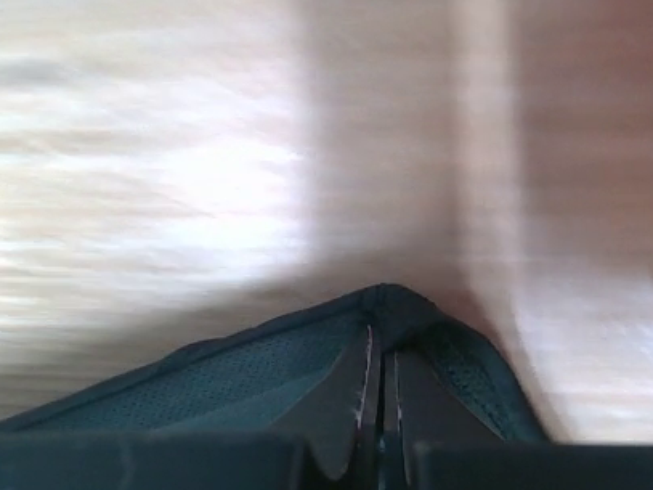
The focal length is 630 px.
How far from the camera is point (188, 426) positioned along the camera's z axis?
0.557 ft

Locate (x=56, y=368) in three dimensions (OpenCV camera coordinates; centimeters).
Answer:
(-8.0, 3.7, 19.5)

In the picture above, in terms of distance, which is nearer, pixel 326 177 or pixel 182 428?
pixel 326 177

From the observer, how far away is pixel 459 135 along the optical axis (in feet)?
0.444

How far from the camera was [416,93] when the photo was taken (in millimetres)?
134

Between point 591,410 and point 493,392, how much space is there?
0.030 meters

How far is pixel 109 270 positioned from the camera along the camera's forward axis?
0.571 ft

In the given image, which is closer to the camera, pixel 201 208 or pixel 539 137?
pixel 539 137

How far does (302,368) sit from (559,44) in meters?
0.098

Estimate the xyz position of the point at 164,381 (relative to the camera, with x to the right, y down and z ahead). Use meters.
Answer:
(-0.044, 0.038, 0.178)

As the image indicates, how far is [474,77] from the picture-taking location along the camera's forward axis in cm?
12.9

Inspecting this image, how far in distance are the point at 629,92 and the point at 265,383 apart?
0.365 feet

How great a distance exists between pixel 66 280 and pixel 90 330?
0.016 m

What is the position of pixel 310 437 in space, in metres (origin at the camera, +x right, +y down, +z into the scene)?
(-0.002, 0.025, 0.081)

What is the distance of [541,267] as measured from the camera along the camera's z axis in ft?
0.472

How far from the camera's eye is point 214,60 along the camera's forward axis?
0.465ft

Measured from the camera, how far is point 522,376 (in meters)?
0.158

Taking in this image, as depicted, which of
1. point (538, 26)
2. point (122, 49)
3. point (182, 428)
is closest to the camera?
point (538, 26)

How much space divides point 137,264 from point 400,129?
7.9 cm

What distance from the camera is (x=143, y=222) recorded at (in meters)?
0.165

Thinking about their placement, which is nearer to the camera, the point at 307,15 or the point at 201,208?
the point at 307,15

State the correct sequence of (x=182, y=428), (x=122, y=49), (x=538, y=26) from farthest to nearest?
1. (x=182, y=428)
2. (x=122, y=49)
3. (x=538, y=26)

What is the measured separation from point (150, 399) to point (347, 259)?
0.070 meters
